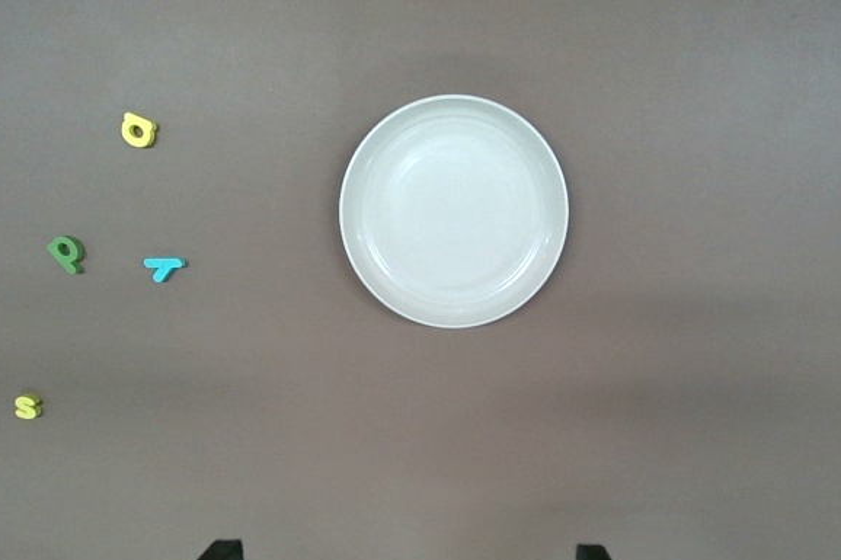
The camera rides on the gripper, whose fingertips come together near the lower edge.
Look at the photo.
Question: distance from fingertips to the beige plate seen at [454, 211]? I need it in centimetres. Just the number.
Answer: 38.9

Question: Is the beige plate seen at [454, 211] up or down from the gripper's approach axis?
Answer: up

